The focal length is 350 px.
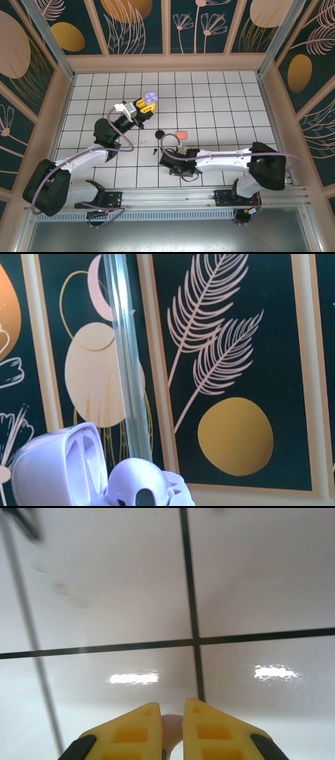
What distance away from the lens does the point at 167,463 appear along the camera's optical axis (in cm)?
88.1

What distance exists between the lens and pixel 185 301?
0.822 meters

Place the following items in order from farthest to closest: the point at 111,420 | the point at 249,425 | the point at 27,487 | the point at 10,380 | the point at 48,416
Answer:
1. the point at 111,420
2. the point at 249,425
3. the point at 48,416
4. the point at 10,380
5. the point at 27,487

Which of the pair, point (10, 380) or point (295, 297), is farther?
point (295, 297)

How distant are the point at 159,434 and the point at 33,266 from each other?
18.95 inches

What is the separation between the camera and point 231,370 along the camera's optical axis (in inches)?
30.64

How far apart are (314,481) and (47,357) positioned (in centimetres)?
60.0

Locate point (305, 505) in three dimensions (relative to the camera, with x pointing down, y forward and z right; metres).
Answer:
(0.262, 0.715, 0.288)

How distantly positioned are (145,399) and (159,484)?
0.837 m

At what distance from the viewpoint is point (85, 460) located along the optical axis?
79 mm

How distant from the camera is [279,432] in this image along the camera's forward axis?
73.6 centimetres

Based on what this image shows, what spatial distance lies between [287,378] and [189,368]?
221 mm

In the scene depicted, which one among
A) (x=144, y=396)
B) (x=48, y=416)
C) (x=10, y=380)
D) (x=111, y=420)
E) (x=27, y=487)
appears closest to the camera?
(x=27, y=487)

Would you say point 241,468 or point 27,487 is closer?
point 27,487

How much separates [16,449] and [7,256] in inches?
14.00

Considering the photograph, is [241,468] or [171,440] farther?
[171,440]

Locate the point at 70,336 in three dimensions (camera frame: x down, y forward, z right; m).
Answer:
(-0.095, 0.760, -0.212)

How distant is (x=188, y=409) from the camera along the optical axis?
840 mm

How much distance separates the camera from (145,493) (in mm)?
62

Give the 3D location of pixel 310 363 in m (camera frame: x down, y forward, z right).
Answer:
(-0.029, 0.698, 0.278)

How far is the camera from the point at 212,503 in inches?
32.34

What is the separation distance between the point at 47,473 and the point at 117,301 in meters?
0.853

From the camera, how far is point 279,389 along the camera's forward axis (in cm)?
73.0
